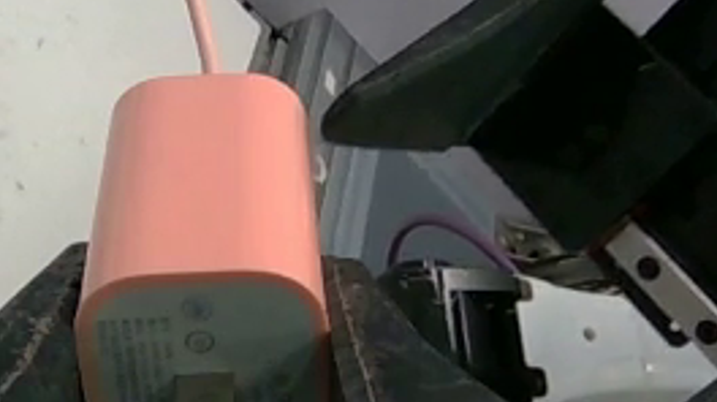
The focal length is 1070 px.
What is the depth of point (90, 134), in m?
0.55
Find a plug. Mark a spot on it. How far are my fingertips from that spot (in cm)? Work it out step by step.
Where the fingertips would meet: at (218, 277), depth ≈ 14.9 cm
Plug: at (202, 311), depth ≈ 11.2 cm
Forward = object depth - fingertip depth = 11.2 - 14.9 = -3.7 cm
Right of the fingertips ≈ 0.0 cm
Down from the fingertips ≈ -0.1 cm
Distance = √(forward² + right² + down²) = √((-3.7)² + 0.0² + (-0.1)²) = 3.7 cm
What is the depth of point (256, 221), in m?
0.12
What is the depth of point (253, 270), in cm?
11.0
